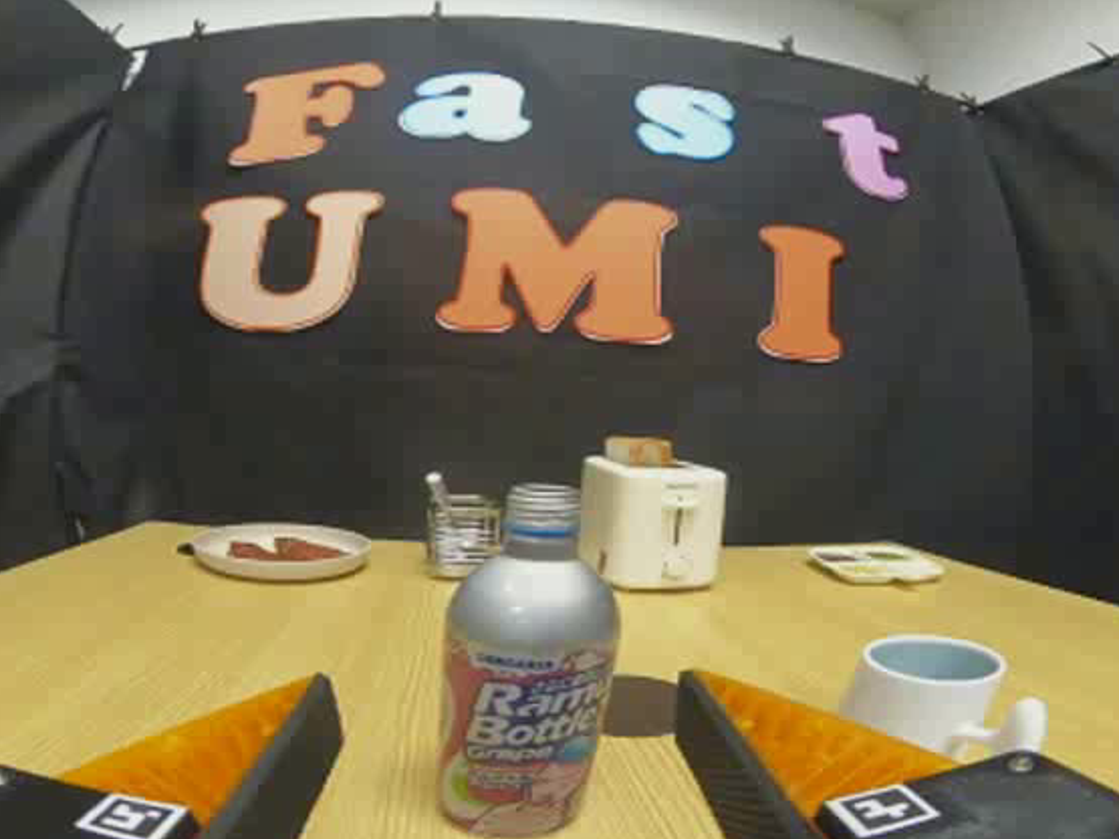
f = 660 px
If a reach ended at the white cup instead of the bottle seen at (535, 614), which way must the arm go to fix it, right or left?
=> left
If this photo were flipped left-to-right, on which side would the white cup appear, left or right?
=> left
